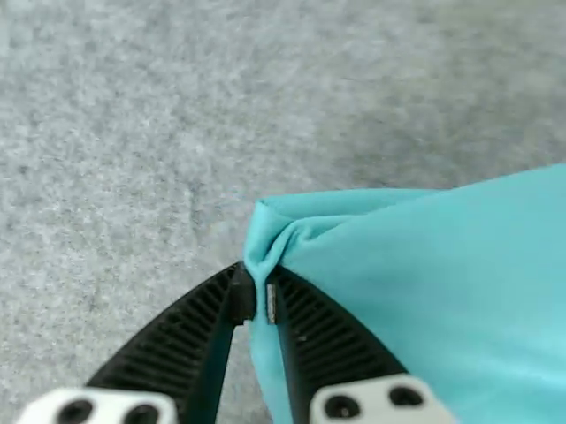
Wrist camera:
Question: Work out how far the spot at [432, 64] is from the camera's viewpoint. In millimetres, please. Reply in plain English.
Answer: The camera depth at the spot at [432, 64] is 189 millimetres.

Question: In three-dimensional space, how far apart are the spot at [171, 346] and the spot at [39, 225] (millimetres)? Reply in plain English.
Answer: In the real scene, the spot at [171, 346] and the spot at [39, 225] are separated by 135 millimetres, point to point.

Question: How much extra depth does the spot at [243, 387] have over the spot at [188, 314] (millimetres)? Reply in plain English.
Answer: Relative to the camera, the spot at [243, 387] is deeper than the spot at [188, 314] by 125 millimetres.

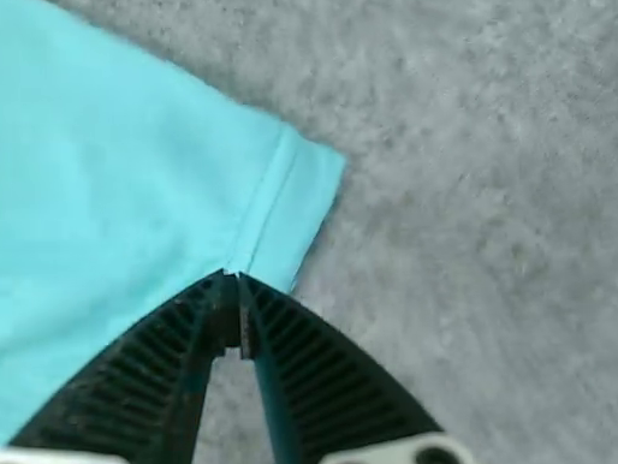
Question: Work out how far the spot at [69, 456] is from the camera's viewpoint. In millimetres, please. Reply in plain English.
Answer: The camera depth at the spot at [69, 456] is 76 millimetres.

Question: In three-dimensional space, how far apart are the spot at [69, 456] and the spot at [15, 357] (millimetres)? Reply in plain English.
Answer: In the real scene, the spot at [69, 456] and the spot at [15, 357] are separated by 133 millimetres, point to point.

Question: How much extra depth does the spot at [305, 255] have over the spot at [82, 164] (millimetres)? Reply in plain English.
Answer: Relative to the camera, the spot at [305, 255] is deeper than the spot at [82, 164] by 29 millimetres.

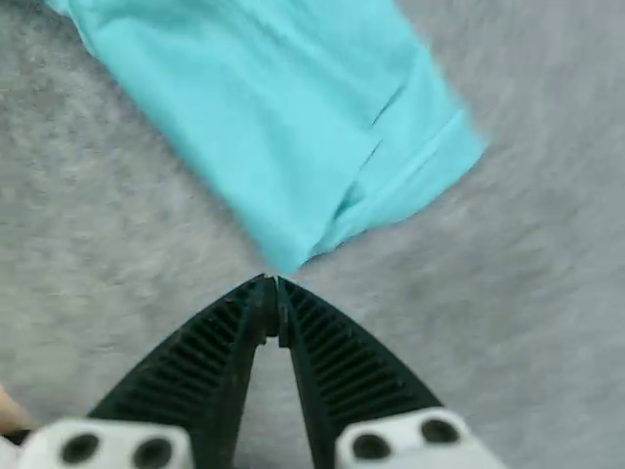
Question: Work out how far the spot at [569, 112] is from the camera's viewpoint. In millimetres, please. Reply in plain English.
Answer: The camera depth at the spot at [569, 112] is 222 millimetres.

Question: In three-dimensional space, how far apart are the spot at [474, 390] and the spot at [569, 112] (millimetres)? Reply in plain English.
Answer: In the real scene, the spot at [474, 390] and the spot at [569, 112] are separated by 172 millimetres, point to point.

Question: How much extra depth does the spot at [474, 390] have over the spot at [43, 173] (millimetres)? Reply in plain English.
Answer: Relative to the camera, the spot at [474, 390] is deeper than the spot at [43, 173] by 77 millimetres.

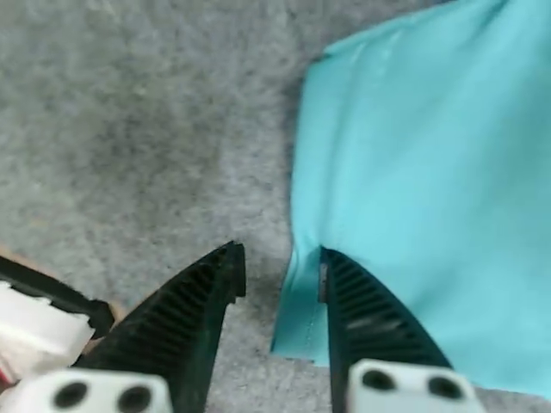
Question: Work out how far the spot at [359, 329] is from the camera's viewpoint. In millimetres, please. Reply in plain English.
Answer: The camera depth at the spot at [359, 329] is 89 millimetres.

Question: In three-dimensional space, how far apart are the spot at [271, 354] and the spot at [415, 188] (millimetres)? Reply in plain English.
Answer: In the real scene, the spot at [271, 354] and the spot at [415, 188] are separated by 89 millimetres, point to point.

